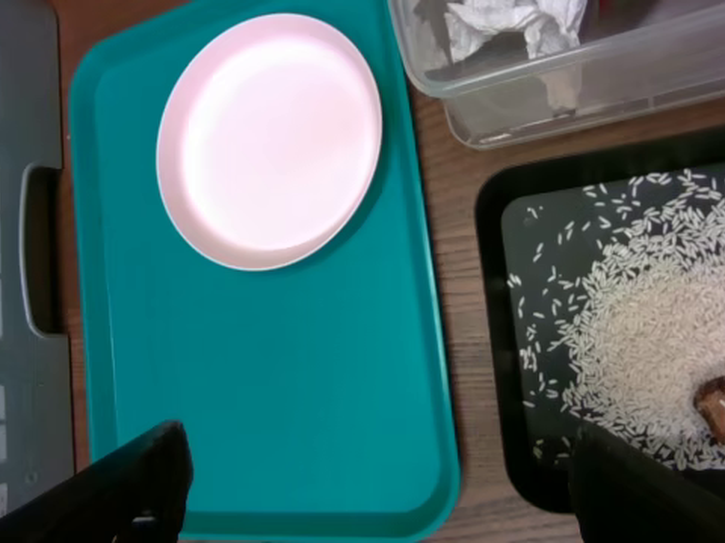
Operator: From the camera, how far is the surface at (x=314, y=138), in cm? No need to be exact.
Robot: 35 centimeters
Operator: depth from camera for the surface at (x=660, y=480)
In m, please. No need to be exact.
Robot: 0.07 meters
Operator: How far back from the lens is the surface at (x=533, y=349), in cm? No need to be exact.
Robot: 29 centimeters
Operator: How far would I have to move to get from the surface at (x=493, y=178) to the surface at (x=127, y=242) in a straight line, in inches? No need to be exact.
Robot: 12 inches
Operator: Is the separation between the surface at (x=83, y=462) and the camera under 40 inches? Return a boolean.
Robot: True
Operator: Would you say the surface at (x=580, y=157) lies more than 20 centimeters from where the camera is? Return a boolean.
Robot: True
